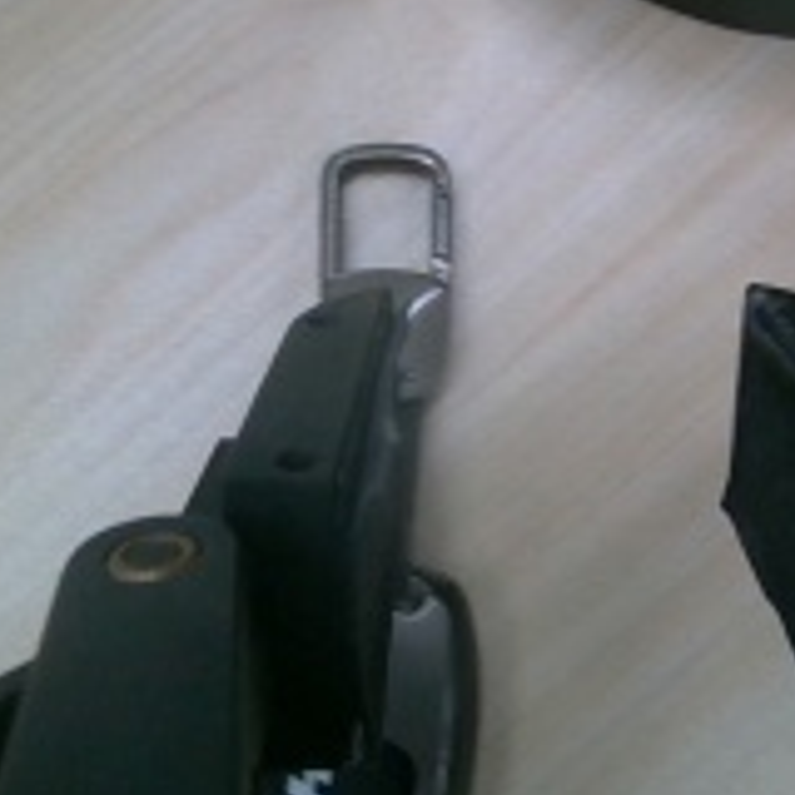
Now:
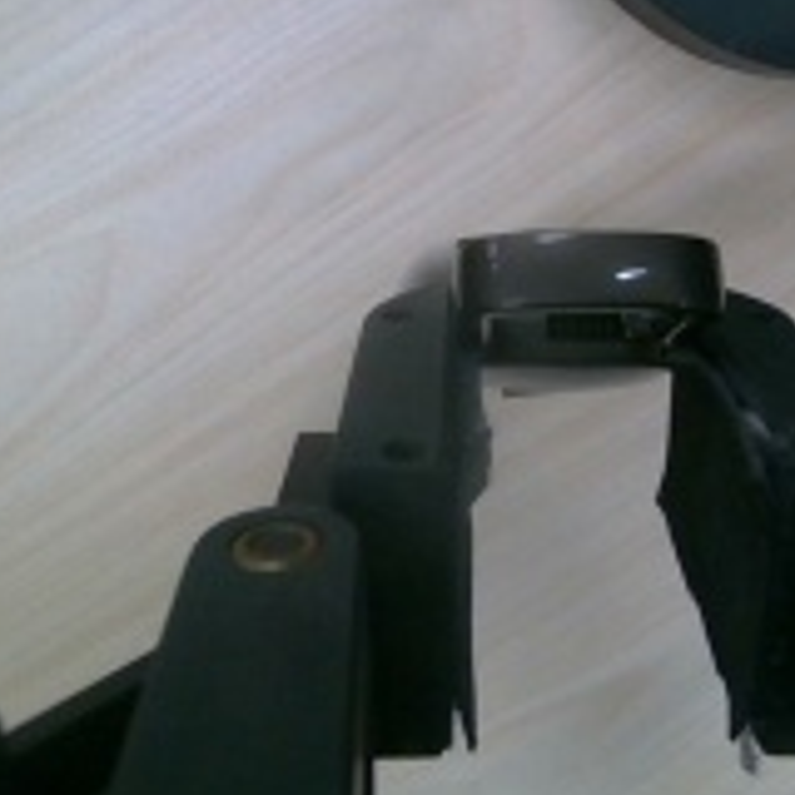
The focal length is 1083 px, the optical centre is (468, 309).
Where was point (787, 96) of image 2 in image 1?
out of view
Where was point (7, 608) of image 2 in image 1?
out of view
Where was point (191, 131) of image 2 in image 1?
out of view
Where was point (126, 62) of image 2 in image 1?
out of view
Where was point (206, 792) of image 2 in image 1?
on the gripper
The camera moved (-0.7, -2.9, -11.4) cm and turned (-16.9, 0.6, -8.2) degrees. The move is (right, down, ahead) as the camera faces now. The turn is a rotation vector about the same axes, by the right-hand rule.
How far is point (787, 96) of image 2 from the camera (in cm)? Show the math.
Match in image 1: out of view, so can't triangulate
Depth by eye ≈ 28.2 cm
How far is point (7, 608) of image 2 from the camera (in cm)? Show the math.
Match in image 1: out of view, so can't triangulate
Depth by eye ≈ 29.8 cm
